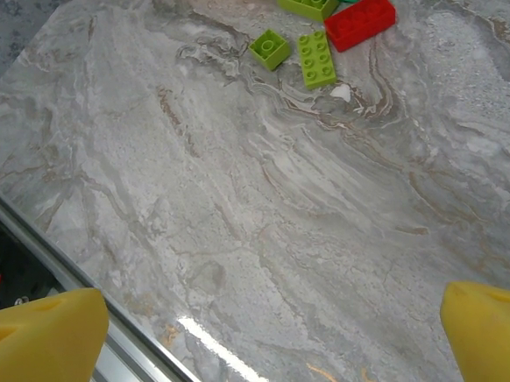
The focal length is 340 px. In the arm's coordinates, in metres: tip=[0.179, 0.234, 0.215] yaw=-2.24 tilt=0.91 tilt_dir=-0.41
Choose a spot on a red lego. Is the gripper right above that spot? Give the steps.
Red lego: pixel (369, 16)
Going straight down, the gripper lands at: (355, 317)
Error right in the image ≈ 0.049 m
Error up in the image ≈ 0.275 m
Image right, in the arm's axes = (cos(yaw), sin(yaw)) = (cos(-2.24), sin(-2.24)) = (-0.620, -0.784)
Image up, in the arm's axes = (-sin(yaw), cos(yaw)) = (0.784, -0.620)
Move = error right · image right + error up · image up = 0.049 · (-0.620, -0.784) + 0.275 · (0.784, -0.620) = (0.185, -0.209) m
Target = tip + move = (0.179, 0.234) + (0.185, -0.209) = (0.364, 0.025) m
Length of the move = √(0.185² + (-0.209)²) = 0.279 m
Lined up (within 0.02 m)? 0.279 ≥ 0.02, so no
